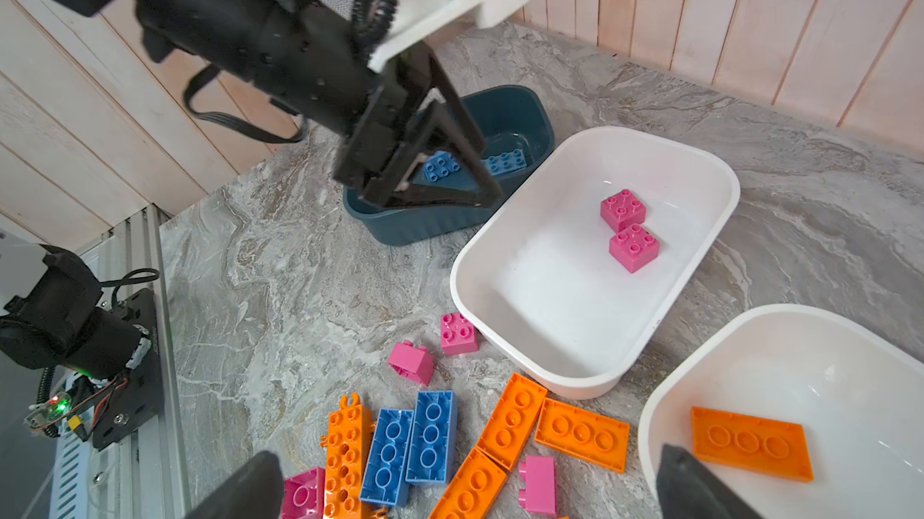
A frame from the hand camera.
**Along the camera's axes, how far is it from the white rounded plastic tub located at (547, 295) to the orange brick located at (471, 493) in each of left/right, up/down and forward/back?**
left: 7.5 cm, then down: 12.6 cm, then back: 9.0 cm

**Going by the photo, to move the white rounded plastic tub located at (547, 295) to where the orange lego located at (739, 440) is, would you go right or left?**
right

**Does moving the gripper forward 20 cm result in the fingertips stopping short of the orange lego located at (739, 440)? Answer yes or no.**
no

